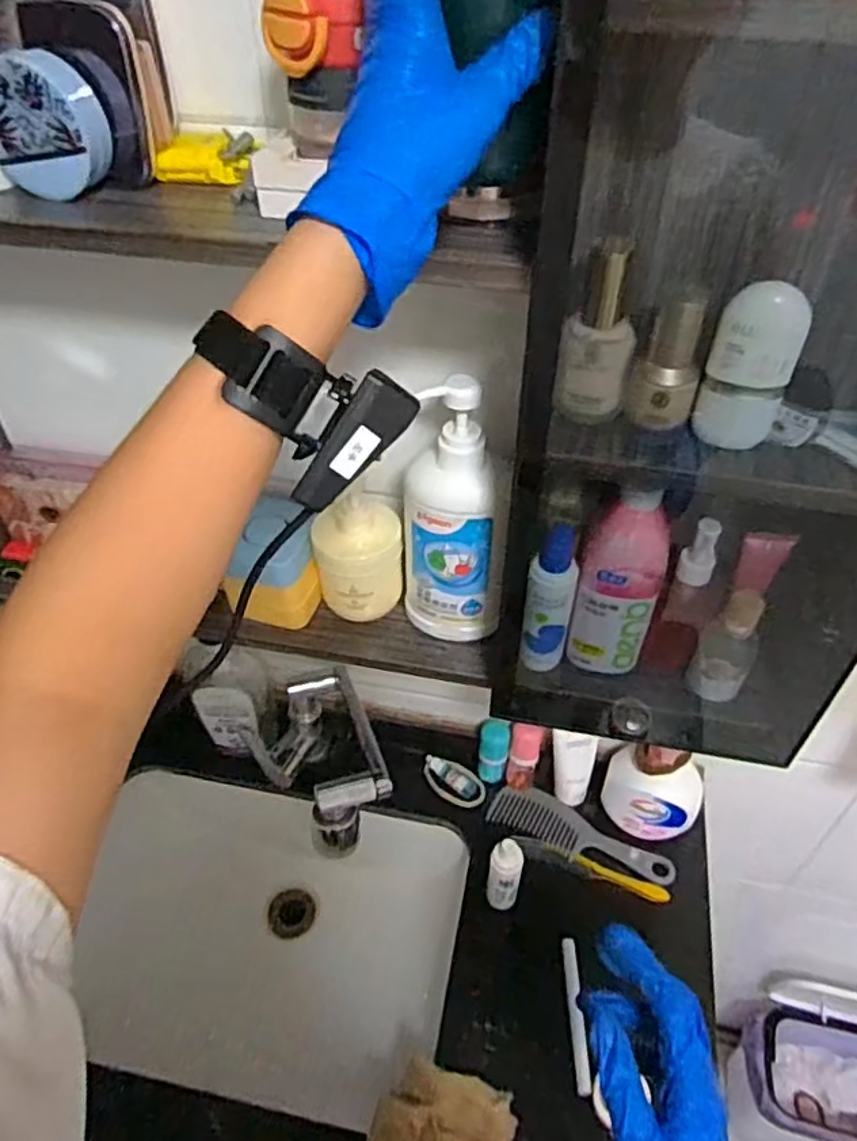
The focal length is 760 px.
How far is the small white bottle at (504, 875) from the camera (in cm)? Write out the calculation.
Edges: (510, 837), (500, 911)
Real size ≈ 7.7 cm
Apparent size = √((510 − 500)² + (911 − 837)²) = 75 px
Distance from the camera = focal length × real size / apparent size = 760 × 7.7 / 75 = 78.0 cm
